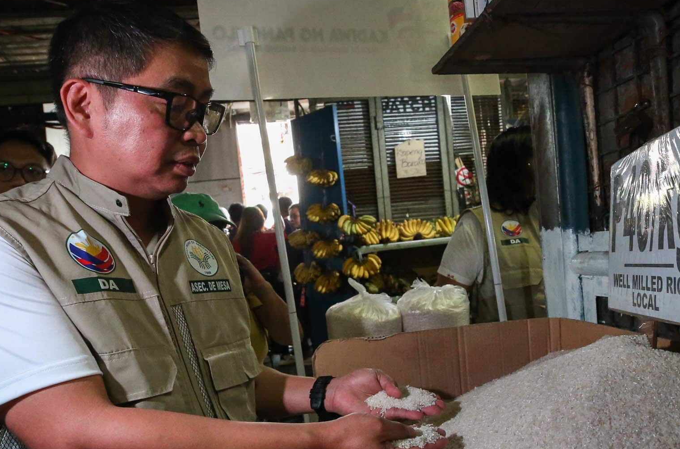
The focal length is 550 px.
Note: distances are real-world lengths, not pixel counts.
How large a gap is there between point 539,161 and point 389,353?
2.85 feet

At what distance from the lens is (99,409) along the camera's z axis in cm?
69

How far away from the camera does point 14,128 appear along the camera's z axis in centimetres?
223

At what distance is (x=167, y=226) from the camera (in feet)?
3.52

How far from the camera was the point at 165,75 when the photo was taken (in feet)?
3.16

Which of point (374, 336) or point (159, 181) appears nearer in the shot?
point (159, 181)

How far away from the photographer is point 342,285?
12.8ft

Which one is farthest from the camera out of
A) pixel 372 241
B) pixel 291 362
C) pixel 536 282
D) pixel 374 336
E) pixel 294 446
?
pixel 291 362

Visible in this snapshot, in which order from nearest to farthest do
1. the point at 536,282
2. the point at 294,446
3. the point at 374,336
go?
the point at 294,446, the point at 374,336, the point at 536,282

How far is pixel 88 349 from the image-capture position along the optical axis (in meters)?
0.76

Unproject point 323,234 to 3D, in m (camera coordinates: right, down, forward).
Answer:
(-0.13, 0.09, 4.44)

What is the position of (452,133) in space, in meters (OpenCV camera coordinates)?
(0.94, -0.76, 4.64)

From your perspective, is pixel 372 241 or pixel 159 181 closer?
pixel 159 181

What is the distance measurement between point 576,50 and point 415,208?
337 centimetres

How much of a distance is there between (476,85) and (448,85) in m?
0.19

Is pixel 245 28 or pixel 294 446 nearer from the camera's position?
pixel 294 446

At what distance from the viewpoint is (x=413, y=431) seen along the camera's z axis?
896 mm

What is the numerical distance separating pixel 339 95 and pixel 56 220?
1245 millimetres

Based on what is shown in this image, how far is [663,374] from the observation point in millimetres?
803

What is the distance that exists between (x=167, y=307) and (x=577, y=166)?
125cm

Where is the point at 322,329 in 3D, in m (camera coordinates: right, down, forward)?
(-0.14, 0.90, 4.66)

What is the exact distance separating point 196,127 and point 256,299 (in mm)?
1296

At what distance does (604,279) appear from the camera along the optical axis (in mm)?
1504
